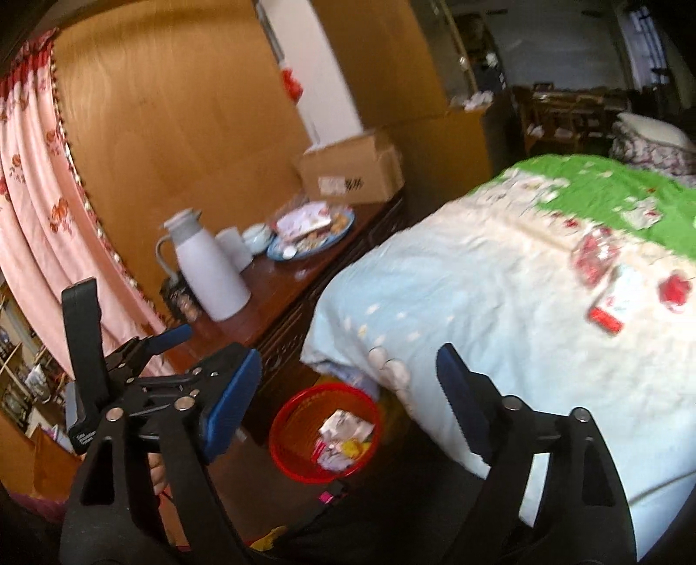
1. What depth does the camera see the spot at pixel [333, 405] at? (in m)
Estimated at 0.52m.
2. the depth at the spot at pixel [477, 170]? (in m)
The depth is 0.92m.
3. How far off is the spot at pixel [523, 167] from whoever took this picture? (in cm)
The camera is 57cm from the spot at pixel [523, 167].
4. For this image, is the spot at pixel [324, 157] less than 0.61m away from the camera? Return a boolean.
False
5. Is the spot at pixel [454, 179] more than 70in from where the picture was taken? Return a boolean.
False
